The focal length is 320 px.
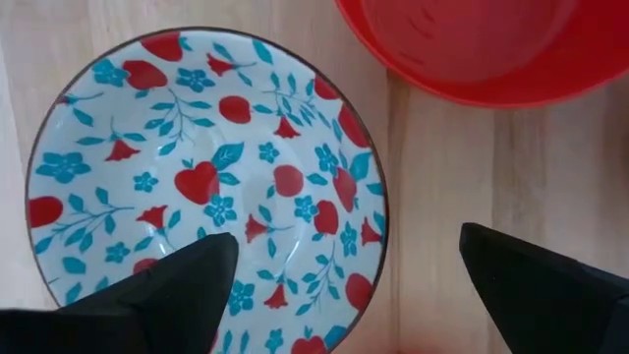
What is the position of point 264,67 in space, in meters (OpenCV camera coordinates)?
(-0.016, -0.036, 0.100)

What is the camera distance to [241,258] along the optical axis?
5.76 inches

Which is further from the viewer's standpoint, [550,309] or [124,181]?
[124,181]

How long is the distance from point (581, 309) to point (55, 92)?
21.6cm

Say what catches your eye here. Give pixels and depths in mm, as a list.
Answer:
- floral bowl (201, 192): 146 mm

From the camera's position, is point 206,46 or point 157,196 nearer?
point 206,46

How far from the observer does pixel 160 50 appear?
0.319 feet

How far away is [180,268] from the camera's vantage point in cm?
7.5

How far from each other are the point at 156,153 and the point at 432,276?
138 mm

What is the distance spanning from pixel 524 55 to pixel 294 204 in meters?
0.118

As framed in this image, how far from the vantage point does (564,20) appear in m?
0.130

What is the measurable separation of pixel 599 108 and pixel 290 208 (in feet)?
0.464

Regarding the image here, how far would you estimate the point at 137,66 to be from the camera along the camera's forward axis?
10.1 centimetres

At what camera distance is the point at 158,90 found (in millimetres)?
114

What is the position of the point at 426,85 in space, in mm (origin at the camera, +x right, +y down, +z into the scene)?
(35, -30, 101)

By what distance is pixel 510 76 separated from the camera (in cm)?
13.2

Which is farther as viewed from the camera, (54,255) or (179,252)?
(54,255)

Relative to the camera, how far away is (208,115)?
13.2 centimetres
